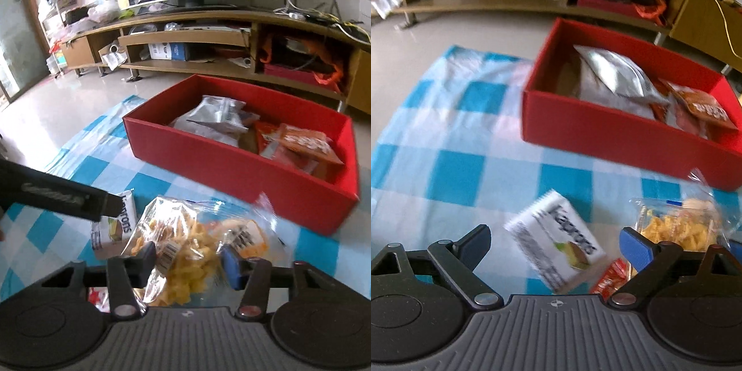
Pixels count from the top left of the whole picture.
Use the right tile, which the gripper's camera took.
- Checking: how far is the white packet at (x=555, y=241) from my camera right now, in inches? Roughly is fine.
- About 7 inches
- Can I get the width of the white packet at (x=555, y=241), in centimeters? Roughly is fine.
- About 6 centimeters
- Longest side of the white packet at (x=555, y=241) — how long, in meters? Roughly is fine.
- About 0.08 meters
